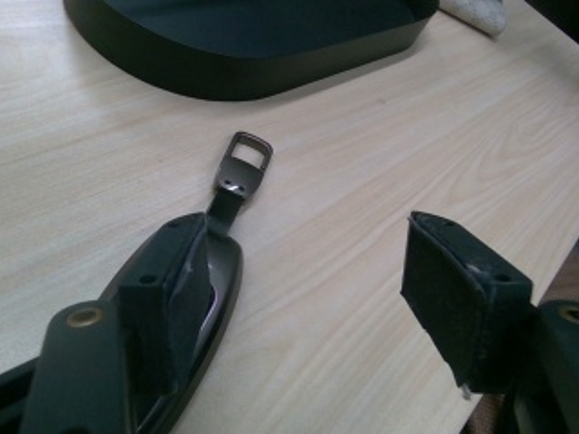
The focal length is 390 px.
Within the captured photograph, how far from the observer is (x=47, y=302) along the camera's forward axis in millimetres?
128

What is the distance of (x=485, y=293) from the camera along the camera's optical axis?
0.070m

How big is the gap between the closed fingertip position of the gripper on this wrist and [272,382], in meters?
0.061

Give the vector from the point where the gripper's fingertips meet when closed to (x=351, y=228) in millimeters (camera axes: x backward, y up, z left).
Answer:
(-84, 2, -27)

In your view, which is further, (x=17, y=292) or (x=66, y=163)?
(x=66, y=163)

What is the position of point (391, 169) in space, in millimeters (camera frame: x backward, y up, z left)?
(-234, 28, -60)

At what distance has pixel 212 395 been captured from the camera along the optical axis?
0.133 m

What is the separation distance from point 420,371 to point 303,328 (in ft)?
0.181

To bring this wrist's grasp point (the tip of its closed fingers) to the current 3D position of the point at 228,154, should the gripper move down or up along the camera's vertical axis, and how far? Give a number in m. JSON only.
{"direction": "up", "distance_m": 0.037}

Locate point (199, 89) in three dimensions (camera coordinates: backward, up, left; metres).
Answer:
(-0.198, 0.065, 0.046)

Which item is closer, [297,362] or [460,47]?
[297,362]

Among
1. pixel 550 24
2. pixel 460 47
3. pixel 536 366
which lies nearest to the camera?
pixel 536 366

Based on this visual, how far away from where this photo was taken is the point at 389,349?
16.9 centimetres

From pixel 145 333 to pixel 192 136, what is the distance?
0.136 meters

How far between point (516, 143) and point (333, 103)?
0.518ft

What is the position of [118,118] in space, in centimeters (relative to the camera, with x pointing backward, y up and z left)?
(-17.8, 4.6, 7.9)

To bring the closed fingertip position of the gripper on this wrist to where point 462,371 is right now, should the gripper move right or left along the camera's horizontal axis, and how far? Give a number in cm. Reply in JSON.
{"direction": "right", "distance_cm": 3.0}

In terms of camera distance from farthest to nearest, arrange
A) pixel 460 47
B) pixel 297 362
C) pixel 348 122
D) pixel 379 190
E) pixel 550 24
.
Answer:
pixel 550 24 > pixel 460 47 > pixel 348 122 > pixel 379 190 > pixel 297 362

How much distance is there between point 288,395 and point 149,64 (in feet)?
0.526

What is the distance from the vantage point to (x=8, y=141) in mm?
151

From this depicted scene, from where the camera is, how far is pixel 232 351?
14.3 centimetres

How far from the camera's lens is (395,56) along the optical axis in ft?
1.004

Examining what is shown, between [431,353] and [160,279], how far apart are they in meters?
0.145

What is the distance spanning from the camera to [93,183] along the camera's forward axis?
15.7cm

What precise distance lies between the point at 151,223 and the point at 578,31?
56.3 cm

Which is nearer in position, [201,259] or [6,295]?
[201,259]

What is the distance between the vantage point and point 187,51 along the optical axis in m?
0.179
